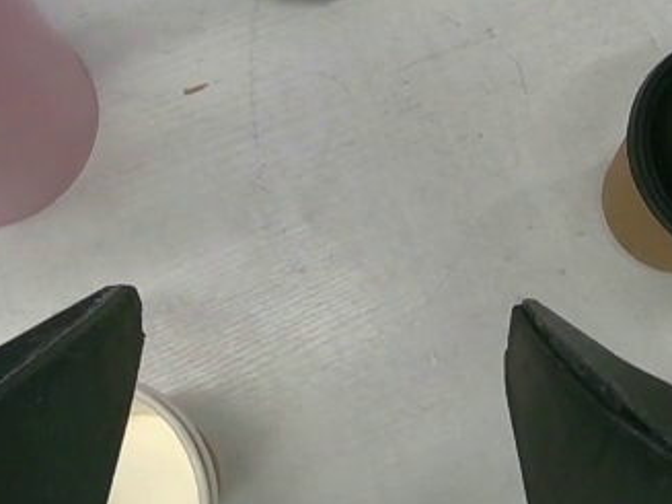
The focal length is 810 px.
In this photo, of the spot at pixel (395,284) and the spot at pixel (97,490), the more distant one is the spot at pixel (395,284).
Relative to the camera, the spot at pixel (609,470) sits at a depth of 90 millimeters.
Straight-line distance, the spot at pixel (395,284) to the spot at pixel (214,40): 149 millimeters.
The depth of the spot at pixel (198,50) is 392 millimeters.
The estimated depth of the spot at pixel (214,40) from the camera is 393 millimeters.
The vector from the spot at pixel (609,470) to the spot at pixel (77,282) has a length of 319 millimeters.
